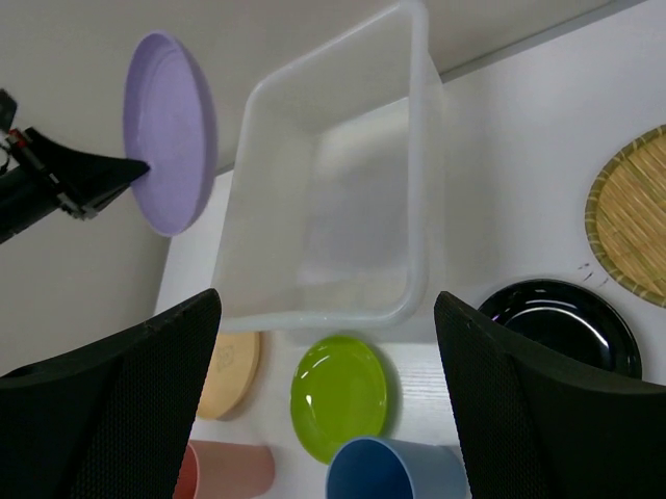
With respect to the gripper tips, the lateral displacement of the woven disc at x=625, y=210 is 26.4 centimeters to the right.
Measured against the claw, the black plate at x=558, y=314 lies right.
The red cup lies to the gripper's left.
To be level with the black plate at x=558, y=314, the gripper must still advance 11.5 centimeters.
Ignoring sideways offset, the green plate at x=338, y=385 is ahead of the fingertips along the tool axis by 11.5 centimeters.
